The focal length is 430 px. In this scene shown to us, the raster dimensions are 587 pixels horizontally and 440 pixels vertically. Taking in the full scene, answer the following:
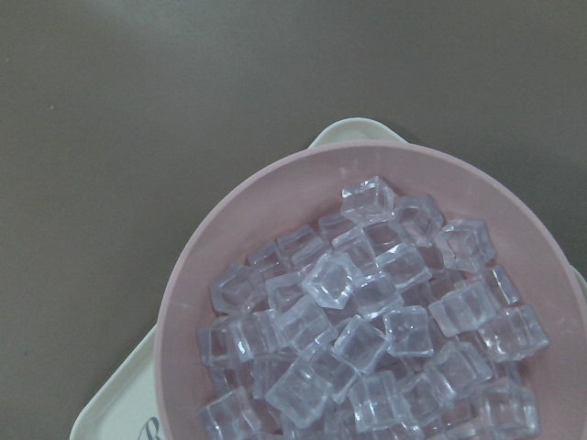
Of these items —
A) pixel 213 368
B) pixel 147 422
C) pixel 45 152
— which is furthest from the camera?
pixel 45 152

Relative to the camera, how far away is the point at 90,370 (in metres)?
0.29

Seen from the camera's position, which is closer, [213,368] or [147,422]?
[213,368]

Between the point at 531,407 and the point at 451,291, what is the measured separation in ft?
0.22

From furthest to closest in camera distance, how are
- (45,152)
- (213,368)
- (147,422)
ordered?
(45,152)
(147,422)
(213,368)

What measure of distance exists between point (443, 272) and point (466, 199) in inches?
1.71

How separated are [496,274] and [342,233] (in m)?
0.09

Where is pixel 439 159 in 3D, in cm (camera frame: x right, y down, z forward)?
(7.1, -3.1, 20.9)

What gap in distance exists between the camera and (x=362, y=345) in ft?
0.74

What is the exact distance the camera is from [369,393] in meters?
0.22

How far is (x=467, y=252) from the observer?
0.777ft

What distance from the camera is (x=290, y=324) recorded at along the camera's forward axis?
0.23 m

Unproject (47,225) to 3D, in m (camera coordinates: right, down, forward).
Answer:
(-0.179, 0.002, 0.308)

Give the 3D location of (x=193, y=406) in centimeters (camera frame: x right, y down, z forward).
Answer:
(-5.0, 9.1, 21.0)

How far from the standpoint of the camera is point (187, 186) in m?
0.31

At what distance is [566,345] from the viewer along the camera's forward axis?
0.672 ft

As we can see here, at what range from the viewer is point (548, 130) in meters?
0.31

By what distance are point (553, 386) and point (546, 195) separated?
14.9 cm

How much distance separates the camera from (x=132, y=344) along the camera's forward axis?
29.3 cm

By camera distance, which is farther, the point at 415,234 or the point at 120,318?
the point at 120,318

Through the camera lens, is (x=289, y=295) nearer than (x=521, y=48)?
Yes

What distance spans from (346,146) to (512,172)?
0.16 meters

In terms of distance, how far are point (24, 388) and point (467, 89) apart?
38.1cm
